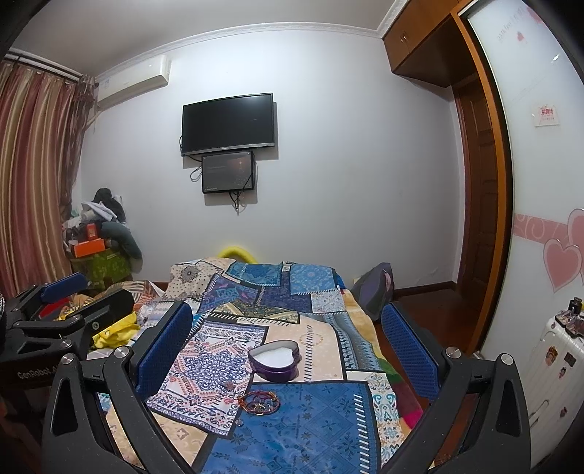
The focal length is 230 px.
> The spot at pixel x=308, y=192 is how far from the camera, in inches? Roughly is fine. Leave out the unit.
65
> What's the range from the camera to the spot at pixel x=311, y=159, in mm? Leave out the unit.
1604
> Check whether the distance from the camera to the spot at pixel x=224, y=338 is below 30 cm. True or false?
false
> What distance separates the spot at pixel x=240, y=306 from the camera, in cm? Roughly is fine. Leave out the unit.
62
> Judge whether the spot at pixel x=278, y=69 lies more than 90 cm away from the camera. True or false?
true
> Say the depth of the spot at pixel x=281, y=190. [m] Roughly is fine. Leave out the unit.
1.65
